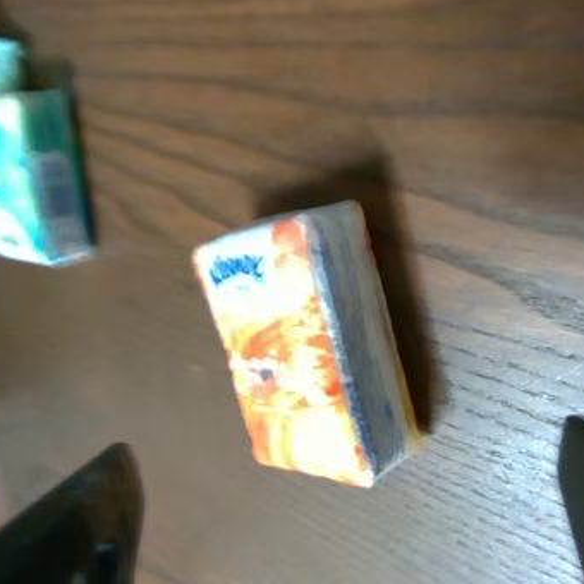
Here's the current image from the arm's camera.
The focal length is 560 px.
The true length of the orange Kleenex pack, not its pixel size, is 7.3 cm.
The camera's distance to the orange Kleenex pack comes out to 14.3 cm.
